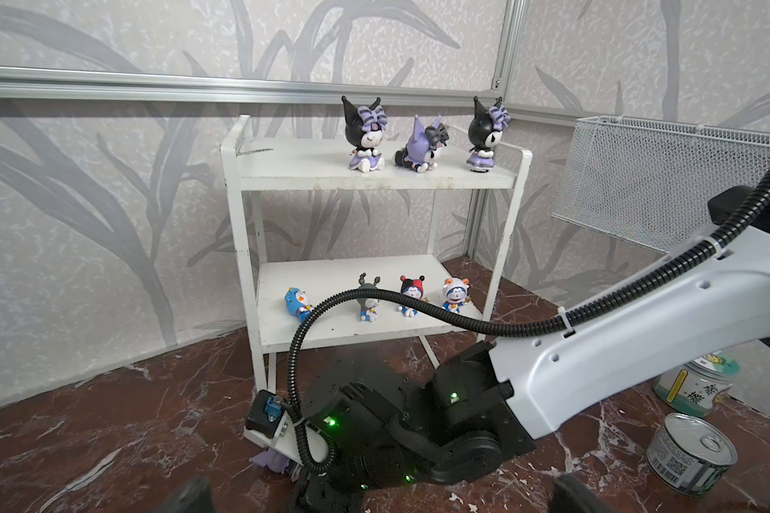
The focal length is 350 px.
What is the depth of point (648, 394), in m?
0.595
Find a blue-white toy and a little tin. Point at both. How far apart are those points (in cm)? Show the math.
Blue-white toy: pixel (296, 302), depth ≈ 41.8 cm
Little tin: pixel (690, 452), depth ≈ 43.0 cm
Difference in the image plane ≈ 51.7 cm
Depth difference = 43.0 - 41.8 = 1.2 cm
Straight-line distance = √(difference in the image plane² + depth difference²) = √(51.7² + 1.2²) = 51.7 cm
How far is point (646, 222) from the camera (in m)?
0.686
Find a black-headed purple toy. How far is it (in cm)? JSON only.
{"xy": [491, 120], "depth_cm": 33.6}
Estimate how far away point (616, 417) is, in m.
0.549
